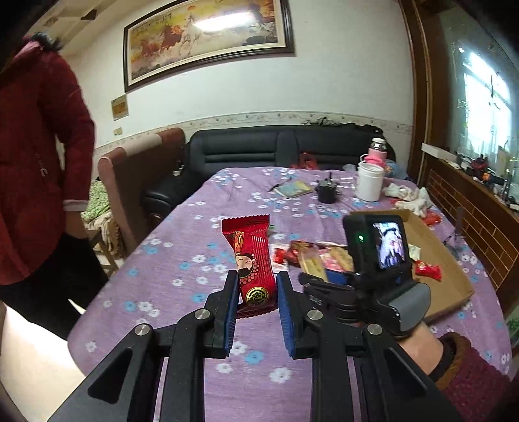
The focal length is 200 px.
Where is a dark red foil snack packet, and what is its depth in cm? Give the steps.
Position in the image: (246, 233)
Endpoints: (244, 216), (254, 315)
Apparent size = √((254 - 244)² + (315 - 216)²) = 100 px
Actual size ≈ 6.5 cm
Distance from the camera = focal length × actual size / apparent size = 200 × 6.5 / 100 = 13.0 cm
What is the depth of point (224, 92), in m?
1.581
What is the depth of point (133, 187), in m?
1.264
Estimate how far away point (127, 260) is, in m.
0.387
